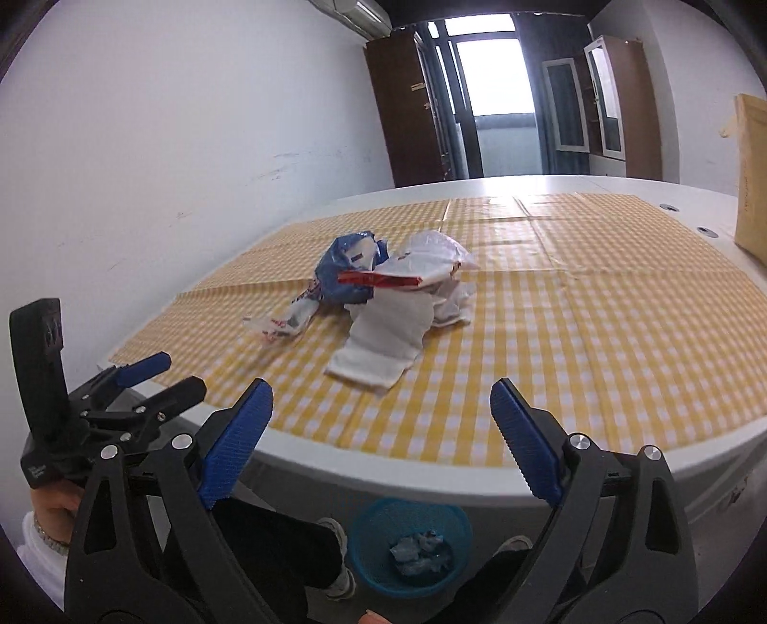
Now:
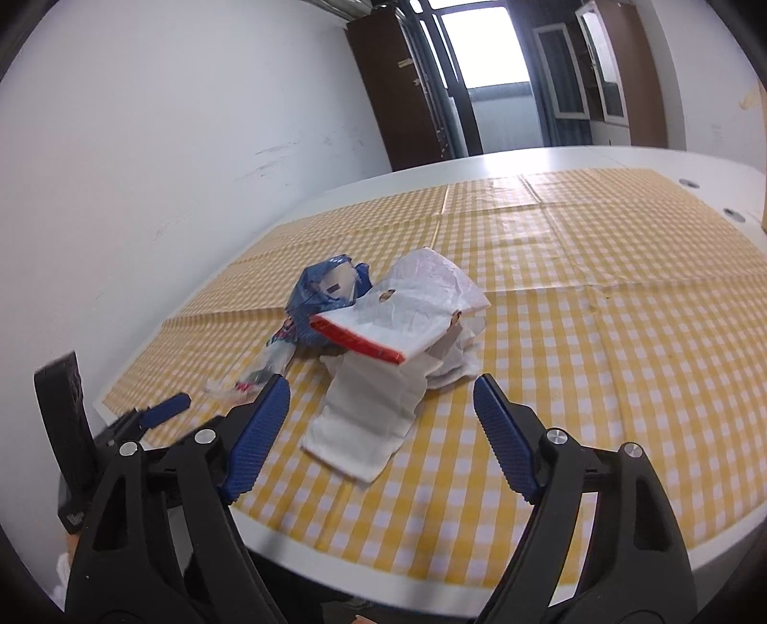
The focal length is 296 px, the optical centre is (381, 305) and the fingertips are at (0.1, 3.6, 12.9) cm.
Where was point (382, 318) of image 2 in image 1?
[401, 269]
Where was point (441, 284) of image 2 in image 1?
[445, 249]
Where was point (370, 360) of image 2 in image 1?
[390, 296]
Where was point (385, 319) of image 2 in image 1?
[403, 268]
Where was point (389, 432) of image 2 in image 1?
[402, 355]
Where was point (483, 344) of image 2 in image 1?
[475, 305]
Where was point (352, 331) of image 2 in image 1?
[380, 274]
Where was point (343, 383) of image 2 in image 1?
[365, 320]
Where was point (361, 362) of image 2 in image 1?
[381, 303]
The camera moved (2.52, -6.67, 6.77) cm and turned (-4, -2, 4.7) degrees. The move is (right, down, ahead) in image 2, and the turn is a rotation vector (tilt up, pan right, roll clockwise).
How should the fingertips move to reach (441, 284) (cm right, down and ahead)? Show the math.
Match in image 1: (445, 249)
Lens distortion: small
With the camera's turn undone = (445, 249) rotated by (4, 2, -4.7) degrees = (451, 221)
Disparity in y = 221 - 284 = -63 px
Pixels from centre = 221 - 305 = -84 px
Depth = (focal length × move down - pixels from centre × move ahead) / disparity = (296 × (-6.67) - (-84) × 6.77) / (-63) = (-1974.32 - (-568.68)) / (-63) = -1405.64 / (-63) = 22.3 cm
Right of the camera = (x - centre x) × depth / focal length = (441 - 381) × 22.3 / 296 = 4.5 cm
Down from the camera = (y - centre y) × depth / focal length = (284 - 305) × 22.3 / 296 = -1.6 cm
Offset = (right, down, depth) - fingertips = (4.5, -1.6, 22.3) - (0.1, 3.6, 12.9) = (4.4, -5.2, 9.4) cm
Is that point where the fingertips would close? no
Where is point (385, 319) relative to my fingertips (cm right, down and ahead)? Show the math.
Match in image 1: (403, 268)
Lens distortion: small
With the camera's turn undone = (403, 268) rotated by (4, 2, -4.7) degrees = (410, 245)
Disparity in y = 245 - 319 = -74 px
Pixels from centre = 245 - 305 = -60 px
Depth = (focal length × move down - pixels from centre × move ahead) / disparity = (296 × (-6.67) - (-60) × 6.77) / (-74) = (-1974.32 - (-406.2)) / (-74) = -1568.12 / (-74) = 21.2 cm
Right of the camera = (x - centre x) × depth / focal length = (385 - 381) × 21.2 / 296 = 0.3 cm
Down from the camera = (y - centre y) × depth / focal length = (319 - 305) × 21.2 / 296 = 1.0 cm
Offset = (right, down, depth) - fingertips = (0.3, 1.0, 21.2) - (0.1, 3.6, 12.9) = (0.2, -2.6, 8.3) cm
Is that point where the fingertips would close? no
